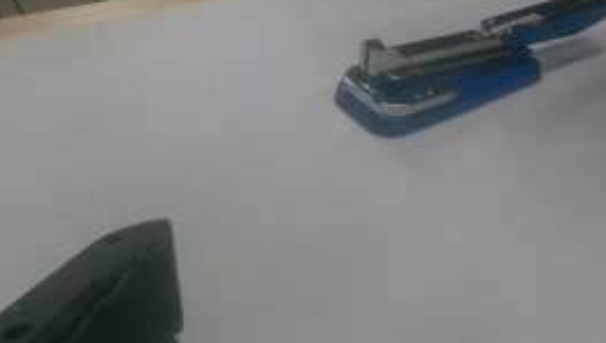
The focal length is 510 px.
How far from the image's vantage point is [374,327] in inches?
6.98

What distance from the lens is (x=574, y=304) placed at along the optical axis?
180 mm

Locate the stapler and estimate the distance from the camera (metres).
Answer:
(442, 73), 0.285 metres

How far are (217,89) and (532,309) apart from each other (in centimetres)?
21.7

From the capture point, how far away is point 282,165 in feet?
0.83

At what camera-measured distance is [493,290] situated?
18.8cm

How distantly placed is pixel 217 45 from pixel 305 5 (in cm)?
9.6

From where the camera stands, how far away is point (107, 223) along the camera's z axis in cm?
22.5

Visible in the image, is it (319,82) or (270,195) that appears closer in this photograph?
(270,195)

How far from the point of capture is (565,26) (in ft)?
1.06

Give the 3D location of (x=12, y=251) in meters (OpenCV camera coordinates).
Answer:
(-0.116, 0.033, 0.214)

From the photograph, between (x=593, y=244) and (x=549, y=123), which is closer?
(x=593, y=244)

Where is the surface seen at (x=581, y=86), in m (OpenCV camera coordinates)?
(0.180, -0.055, 0.312)

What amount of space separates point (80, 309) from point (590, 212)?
22.3 cm

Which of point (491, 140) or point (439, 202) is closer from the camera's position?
point (439, 202)

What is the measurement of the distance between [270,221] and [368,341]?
0.07 m

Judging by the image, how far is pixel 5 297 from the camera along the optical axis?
0.19 meters

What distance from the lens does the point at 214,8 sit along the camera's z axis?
16.28 inches
